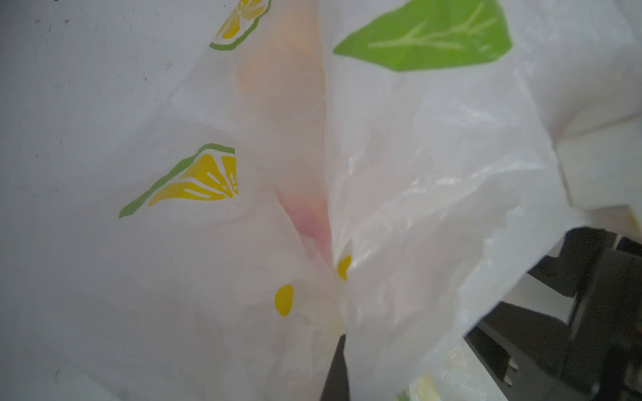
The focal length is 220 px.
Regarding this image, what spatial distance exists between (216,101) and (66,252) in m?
0.144

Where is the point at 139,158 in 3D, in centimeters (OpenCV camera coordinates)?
(-14.5, -3.4, 16.9)

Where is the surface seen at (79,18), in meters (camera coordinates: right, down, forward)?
(-0.195, -0.137, 0.174)

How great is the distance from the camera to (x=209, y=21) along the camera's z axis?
0.666ft

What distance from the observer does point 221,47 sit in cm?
20.1

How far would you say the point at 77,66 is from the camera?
0.551ft

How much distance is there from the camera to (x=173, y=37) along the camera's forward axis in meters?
0.192

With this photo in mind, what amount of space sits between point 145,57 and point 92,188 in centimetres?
10.7

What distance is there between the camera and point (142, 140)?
0.565 feet

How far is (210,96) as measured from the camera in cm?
19.1

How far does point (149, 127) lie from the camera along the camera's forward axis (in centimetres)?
17.5

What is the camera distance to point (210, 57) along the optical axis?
0.197 meters

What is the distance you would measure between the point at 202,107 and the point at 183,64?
0.129 feet

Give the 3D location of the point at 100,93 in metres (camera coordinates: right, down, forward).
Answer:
(-0.174, -0.080, 0.169)

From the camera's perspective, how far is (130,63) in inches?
7.04
